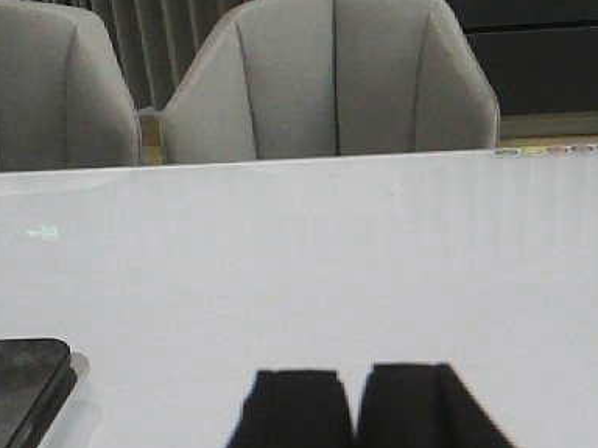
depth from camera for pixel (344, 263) 628 mm
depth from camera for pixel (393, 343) 511 mm
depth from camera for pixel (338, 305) 564 mm
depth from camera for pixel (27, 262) 682 mm
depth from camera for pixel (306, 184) 818 mm
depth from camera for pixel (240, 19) 1152 mm
